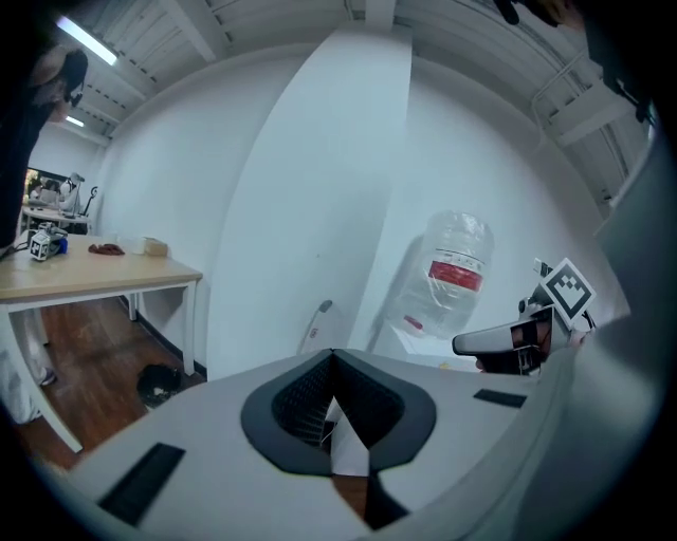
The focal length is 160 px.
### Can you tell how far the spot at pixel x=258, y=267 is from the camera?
49.0 centimetres

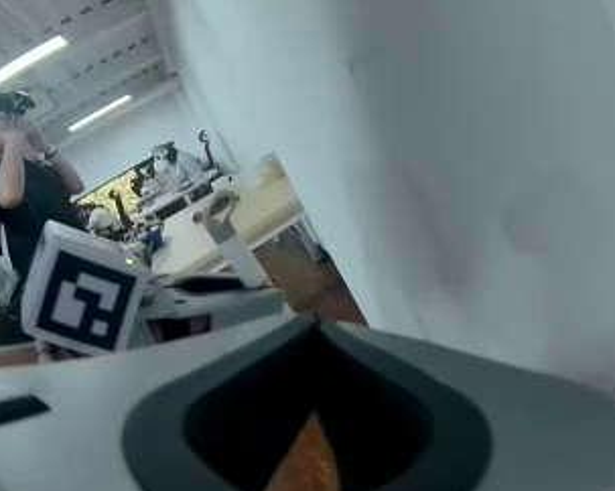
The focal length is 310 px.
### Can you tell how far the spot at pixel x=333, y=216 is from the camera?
45.8 centimetres

